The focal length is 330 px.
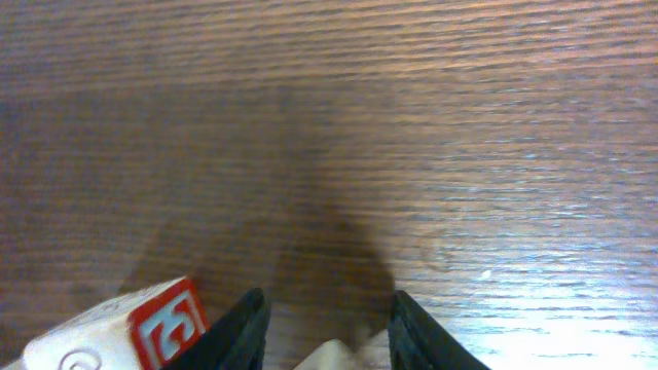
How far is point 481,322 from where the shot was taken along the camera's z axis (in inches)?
3.77

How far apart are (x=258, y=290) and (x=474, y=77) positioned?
8.3 centimetres

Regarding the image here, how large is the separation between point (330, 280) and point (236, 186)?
4.0 cm

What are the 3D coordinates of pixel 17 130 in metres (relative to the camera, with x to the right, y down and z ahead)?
(-0.105, -0.018, 0.113)

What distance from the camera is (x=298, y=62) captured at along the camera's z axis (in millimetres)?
98

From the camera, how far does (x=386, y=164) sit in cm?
9.7

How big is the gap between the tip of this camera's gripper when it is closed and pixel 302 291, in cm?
1.0

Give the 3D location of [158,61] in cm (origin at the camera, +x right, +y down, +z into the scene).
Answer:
(-5.3, -3.9, 10.4)

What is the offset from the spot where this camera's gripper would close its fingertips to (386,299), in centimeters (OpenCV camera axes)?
(1.8, 0.0, 0.4)

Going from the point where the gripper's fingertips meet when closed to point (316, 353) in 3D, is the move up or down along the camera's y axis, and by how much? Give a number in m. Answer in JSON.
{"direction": "down", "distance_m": 0.018}

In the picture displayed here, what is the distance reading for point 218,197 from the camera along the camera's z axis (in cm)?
10.4

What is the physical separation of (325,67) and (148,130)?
0.060m

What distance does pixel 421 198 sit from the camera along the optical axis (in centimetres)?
9.6

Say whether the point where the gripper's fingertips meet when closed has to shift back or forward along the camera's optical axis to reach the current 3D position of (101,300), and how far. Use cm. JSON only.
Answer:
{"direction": "forward", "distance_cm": 1.8}

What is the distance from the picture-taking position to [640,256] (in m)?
0.089

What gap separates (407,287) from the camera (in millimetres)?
98

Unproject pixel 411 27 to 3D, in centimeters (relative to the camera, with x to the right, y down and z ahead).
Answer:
(2.4, -4.4, 9.3)

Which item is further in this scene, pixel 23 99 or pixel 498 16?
pixel 23 99

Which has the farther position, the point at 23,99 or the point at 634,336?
the point at 23,99

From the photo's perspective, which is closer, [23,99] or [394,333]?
[394,333]

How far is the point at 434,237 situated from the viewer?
0.096m

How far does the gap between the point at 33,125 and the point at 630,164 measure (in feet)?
0.600

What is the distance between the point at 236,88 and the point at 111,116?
0.144ft

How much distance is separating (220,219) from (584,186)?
105mm

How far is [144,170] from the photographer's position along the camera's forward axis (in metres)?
0.107
